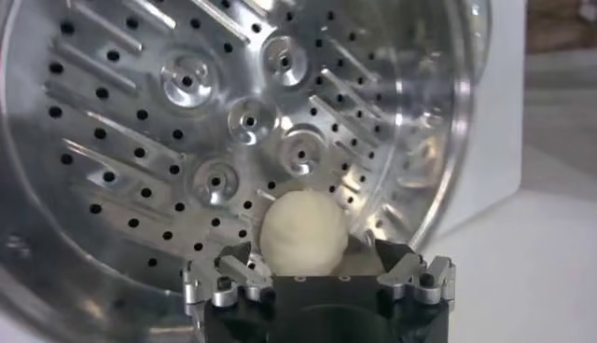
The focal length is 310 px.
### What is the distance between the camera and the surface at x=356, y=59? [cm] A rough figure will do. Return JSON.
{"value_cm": 26}

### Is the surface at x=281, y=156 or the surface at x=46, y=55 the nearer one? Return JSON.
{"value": "surface at x=46, y=55"}

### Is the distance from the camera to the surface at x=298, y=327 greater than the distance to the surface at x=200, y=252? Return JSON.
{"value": false}

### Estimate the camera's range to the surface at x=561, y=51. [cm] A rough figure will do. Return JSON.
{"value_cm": 107}

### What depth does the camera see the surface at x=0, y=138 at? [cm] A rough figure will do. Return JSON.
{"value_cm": 17}

